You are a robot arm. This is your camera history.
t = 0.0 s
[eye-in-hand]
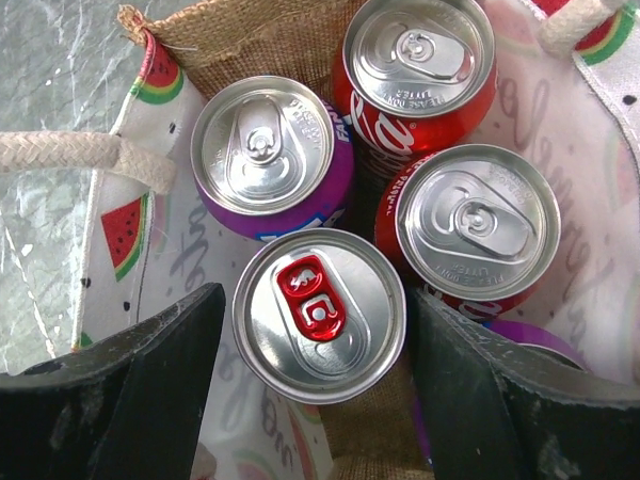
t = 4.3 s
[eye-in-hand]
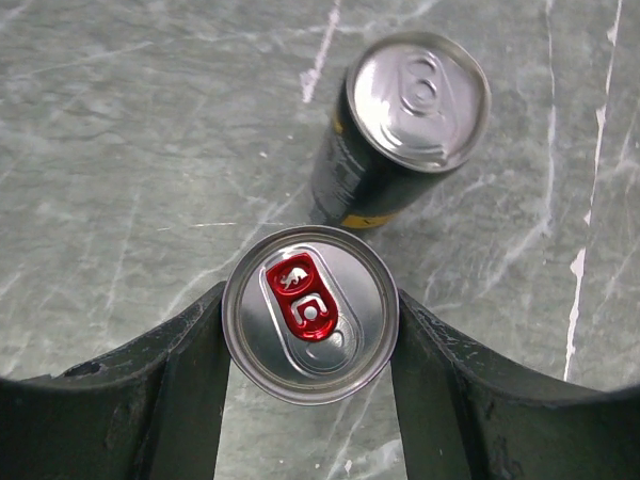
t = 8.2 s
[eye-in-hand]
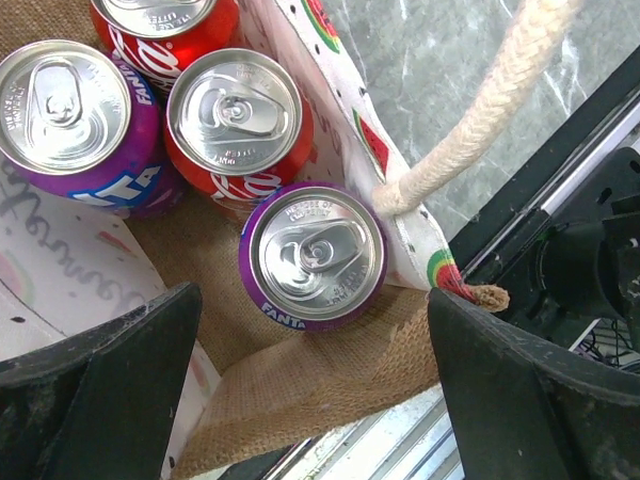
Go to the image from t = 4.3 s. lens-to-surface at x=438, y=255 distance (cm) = 29.2
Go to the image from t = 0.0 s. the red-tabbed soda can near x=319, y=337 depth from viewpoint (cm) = 11.9
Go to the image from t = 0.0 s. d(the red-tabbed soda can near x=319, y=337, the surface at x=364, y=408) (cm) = 14.3
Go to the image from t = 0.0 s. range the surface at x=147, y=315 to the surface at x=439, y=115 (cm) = 13.2
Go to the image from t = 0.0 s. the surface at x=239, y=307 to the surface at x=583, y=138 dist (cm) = 13.4
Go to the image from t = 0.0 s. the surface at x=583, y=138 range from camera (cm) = 15.0
